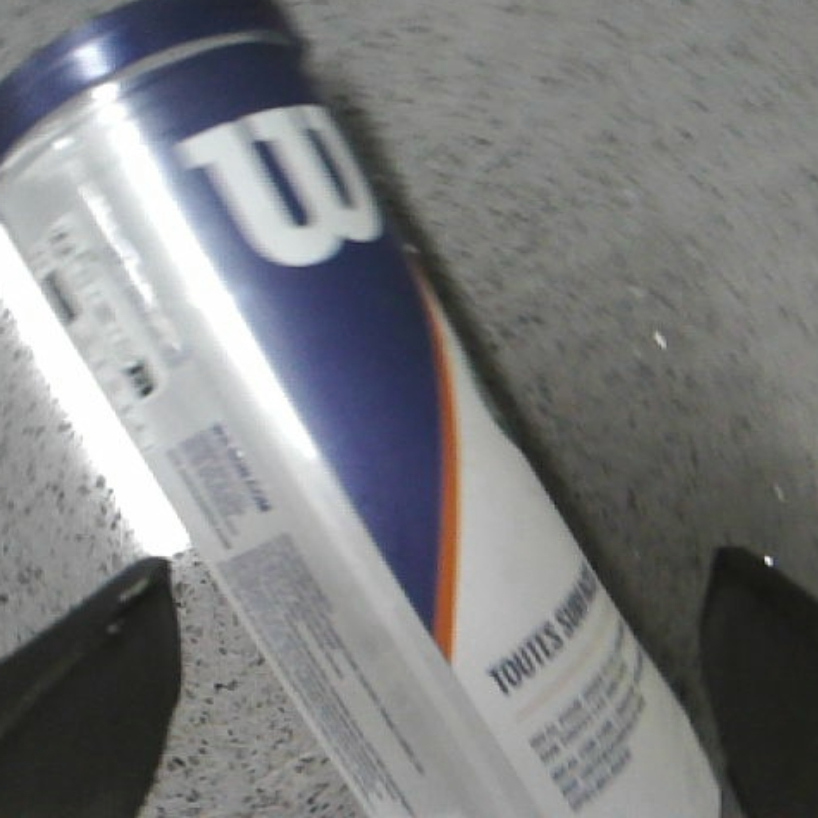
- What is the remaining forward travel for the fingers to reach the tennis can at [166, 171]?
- about 5.6 centimetres
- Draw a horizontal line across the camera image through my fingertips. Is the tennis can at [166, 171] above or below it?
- above
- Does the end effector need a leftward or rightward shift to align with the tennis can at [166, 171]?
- left
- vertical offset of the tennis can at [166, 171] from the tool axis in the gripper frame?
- up: 5.4 centimetres
